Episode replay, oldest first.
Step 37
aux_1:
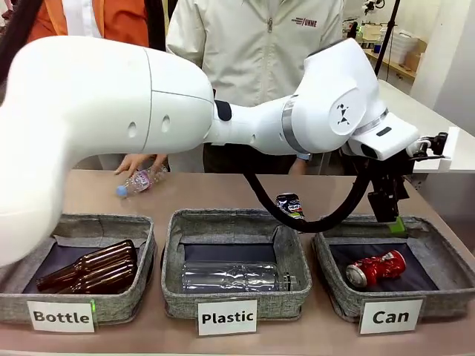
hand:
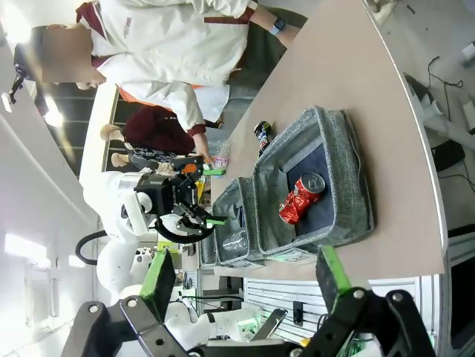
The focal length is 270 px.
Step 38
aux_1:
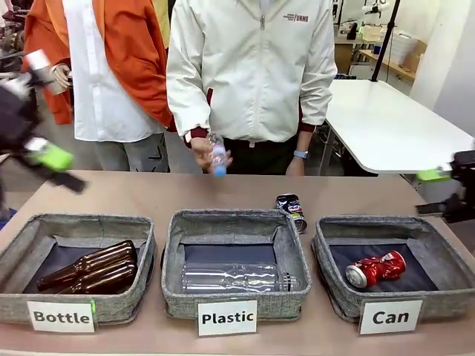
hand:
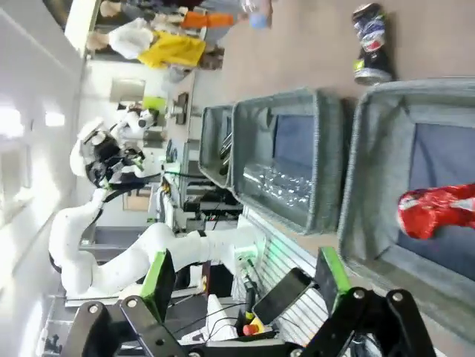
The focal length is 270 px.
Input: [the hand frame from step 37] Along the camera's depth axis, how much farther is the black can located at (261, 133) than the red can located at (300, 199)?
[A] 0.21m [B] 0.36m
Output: A
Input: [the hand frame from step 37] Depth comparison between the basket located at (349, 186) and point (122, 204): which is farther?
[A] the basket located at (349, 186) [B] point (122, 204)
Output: B
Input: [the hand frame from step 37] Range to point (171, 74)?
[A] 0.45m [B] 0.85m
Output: B
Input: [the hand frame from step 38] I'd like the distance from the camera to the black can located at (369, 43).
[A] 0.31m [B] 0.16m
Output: A
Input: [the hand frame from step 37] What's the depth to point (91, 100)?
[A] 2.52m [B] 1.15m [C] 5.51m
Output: C
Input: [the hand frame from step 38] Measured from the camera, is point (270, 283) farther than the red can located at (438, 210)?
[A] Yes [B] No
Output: A
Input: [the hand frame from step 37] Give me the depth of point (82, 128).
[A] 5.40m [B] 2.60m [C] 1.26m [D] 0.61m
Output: A
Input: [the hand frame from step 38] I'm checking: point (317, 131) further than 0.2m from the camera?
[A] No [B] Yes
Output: B
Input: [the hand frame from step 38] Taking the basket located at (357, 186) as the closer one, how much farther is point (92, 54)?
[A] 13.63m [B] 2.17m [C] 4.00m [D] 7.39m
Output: C
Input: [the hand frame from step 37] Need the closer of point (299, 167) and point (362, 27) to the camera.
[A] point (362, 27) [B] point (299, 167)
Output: A
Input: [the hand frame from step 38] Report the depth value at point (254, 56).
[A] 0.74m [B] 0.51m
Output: A
